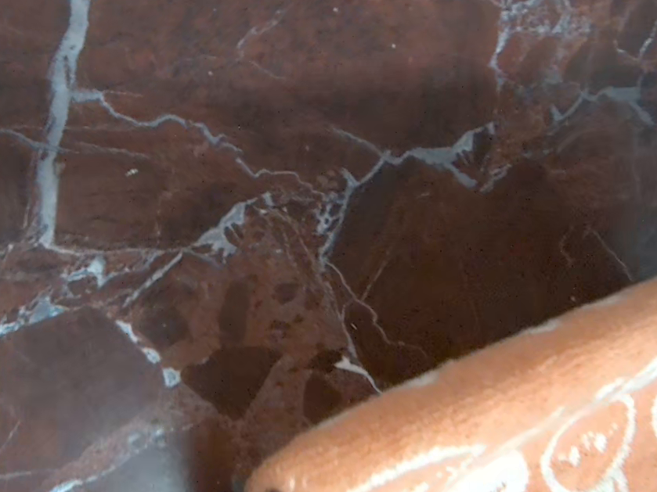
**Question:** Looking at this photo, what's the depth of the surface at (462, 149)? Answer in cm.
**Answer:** 20.1 cm

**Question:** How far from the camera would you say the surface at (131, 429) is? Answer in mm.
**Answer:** 164 mm

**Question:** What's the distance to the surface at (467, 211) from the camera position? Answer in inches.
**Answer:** 8.1 in

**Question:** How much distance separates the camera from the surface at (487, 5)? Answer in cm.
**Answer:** 19.7 cm

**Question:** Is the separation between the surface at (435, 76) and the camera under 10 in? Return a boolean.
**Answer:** true

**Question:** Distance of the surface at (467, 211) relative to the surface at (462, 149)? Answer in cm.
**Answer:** 2.2 cm

